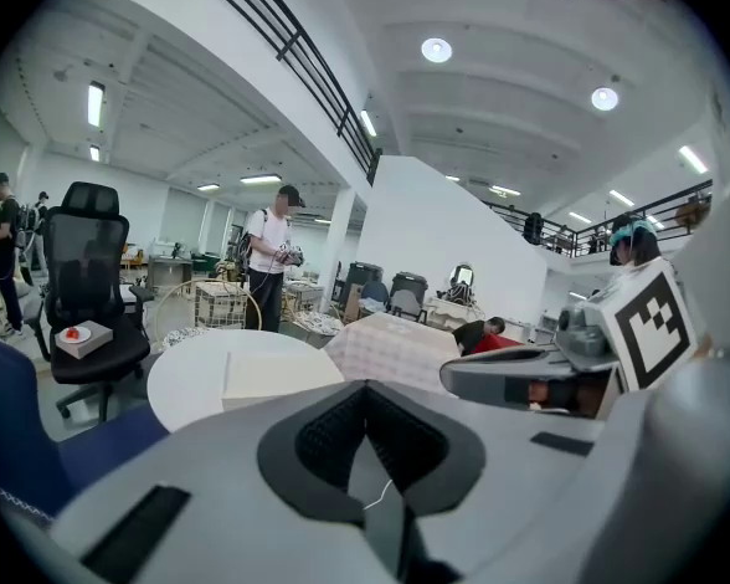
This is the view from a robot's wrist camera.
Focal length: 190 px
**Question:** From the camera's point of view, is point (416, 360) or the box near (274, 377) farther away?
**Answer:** Point (416, 360).

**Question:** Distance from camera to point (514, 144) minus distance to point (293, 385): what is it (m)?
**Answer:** 3.5 m.

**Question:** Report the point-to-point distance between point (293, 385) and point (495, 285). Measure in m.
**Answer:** 4.1 m.

